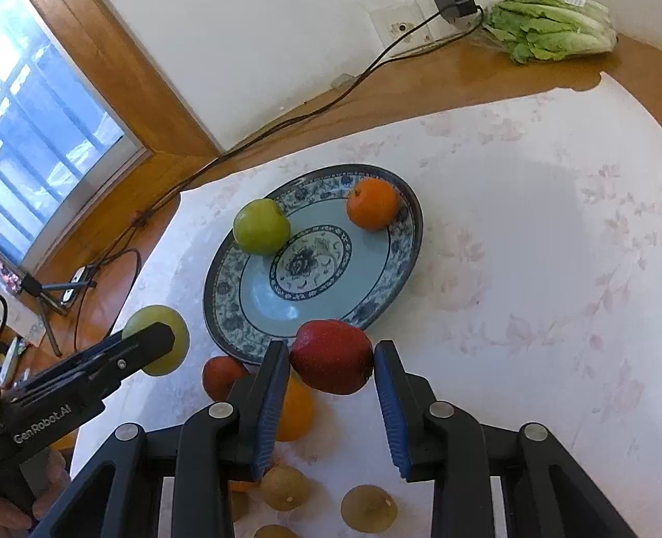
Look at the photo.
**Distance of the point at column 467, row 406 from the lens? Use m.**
approx. 0.134 meters

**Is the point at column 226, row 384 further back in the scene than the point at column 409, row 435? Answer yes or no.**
yes

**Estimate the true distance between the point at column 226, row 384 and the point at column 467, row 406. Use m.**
approx. 0.136 meters

